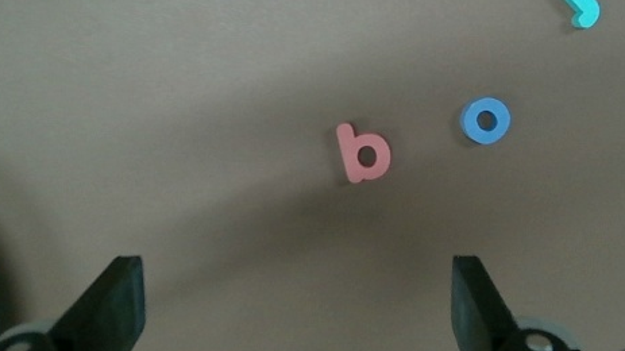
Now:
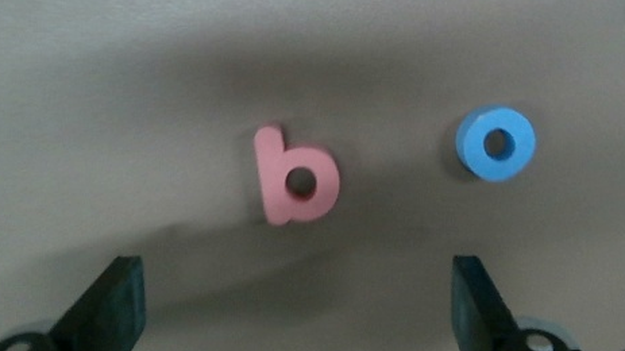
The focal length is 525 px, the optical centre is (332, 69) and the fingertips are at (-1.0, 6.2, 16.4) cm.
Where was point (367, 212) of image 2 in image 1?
[410, 172]
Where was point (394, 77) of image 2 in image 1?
[417, 86]
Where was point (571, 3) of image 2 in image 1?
[522, 27]
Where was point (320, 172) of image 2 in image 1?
[378, 148]
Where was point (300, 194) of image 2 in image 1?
[367, 163]
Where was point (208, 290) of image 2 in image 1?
[316, 229]
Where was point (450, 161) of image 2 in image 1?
[457, 134]
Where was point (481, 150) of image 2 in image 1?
[476, 125]
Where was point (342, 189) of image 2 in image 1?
[392, 158]
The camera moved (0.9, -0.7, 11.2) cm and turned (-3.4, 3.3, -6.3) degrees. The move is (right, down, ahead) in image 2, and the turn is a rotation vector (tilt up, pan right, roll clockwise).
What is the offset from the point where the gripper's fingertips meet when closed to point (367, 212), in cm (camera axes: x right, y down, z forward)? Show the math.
Match in image 1: (410, 172)
Lens distortion: small
With the camera's turn undone = (410, 172) rotated by (3.4, -3.3, 6.3) degrees = (369, 146)
Disparity in y = 146 − 212 = -66 px
Pixels from centre = 146 − 69 = 77 px
Depth = (focal length × move down − pixels from centre × move ahead) ÷ disparity = (525 × (-0.7) − 77 × 11.2) ÷ (-66) = (-367.5 − 862.4) ÷ (-66) = -1229.9 ÷ (-66) = 18.6 cm
Right of the camera = (x − centre x) × depth ÷ focal length = (367 − 332) × 18.6 ÷ 525 = 1.2 cm
Down from the camera = (y − centre y) × depth ÷ focal length = (212 − 69) × 18.6 ÷ 525 = 5.1 cm
Offset = (right, down, depth) − fingertips = (1.2, 5.1, 18.6) − (-1.0, 6.2, 16.4) = (2.2, -1.1, 2.2) cm
Between the fingers? no
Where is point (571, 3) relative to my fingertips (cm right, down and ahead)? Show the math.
Match in image 1: (522, 27)
Lens distortion: small
With the camera's turn undone = (522, 27) rotated by (3.4, -3.3, 6.3) degrees = (494, 16)
Disparity in x = 494 − 571 = -77 px
Pixels from centre = 494 − 332 = 162 px
Depth = (focal length × move right − pixels from centre × move ahead) ÷ disparity = (525 × 0.9 − 162 × 11.2) ÷ (-77) = (472.5 − 1814.4) ÷ (-77) = -1341.9 ÷ (-77) = 17.4 cm
Right of the camera = (x − centre x) × depth ÷ focal length = (571 − 332) × 17.4 ÷ 525 = 7.9 cm
Down from the camera = (y − centre y) × depth ÷ focal length = (3 − 69) × 17.4 ÷ 525 = -2.2 cm
Offset = (right, down, depth) − fingertips = (7.9, -2.2, 17.4) − (-1.0, 6.2, 16.4) = (8.9, -8.4, 1.0) cm
Between the fingers? no
